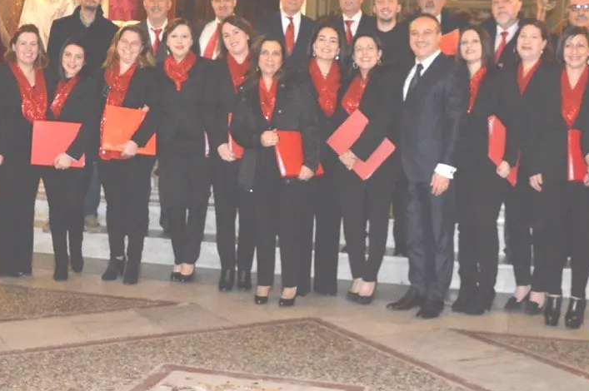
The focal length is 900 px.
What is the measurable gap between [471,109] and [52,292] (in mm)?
2572

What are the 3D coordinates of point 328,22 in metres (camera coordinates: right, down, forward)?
(0.20, -1.00, 5.20)

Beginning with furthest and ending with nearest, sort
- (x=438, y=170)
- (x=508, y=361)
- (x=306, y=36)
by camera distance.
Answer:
1. (x=306, y=36)
2. (x=438, y=170)
3. (x=508, y=361)

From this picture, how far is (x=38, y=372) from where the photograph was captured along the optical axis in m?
3.65

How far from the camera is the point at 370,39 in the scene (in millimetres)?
5043

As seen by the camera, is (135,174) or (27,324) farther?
(135,174)

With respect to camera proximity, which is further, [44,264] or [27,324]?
[44,264]

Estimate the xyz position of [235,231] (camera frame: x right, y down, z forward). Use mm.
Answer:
(-387, 236, 5917)

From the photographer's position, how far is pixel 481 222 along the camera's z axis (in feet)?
16.2

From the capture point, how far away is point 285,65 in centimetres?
525

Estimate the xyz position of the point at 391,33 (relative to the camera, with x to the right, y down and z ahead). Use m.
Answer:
(0.62, -1.04, 5.80)

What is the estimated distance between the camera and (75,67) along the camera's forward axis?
5380mm

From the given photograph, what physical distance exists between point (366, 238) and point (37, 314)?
6.88 ft

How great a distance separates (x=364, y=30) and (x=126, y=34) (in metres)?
1.44

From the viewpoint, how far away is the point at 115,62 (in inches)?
217

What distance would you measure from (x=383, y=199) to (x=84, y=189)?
6.06 ft

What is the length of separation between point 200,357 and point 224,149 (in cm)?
164

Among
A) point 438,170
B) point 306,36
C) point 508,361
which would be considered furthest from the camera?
point 306,36

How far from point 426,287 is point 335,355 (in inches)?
44.5

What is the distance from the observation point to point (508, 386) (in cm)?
367

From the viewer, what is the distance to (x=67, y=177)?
548 cm

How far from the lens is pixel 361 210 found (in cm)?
520

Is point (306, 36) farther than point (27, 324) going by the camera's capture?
Yes
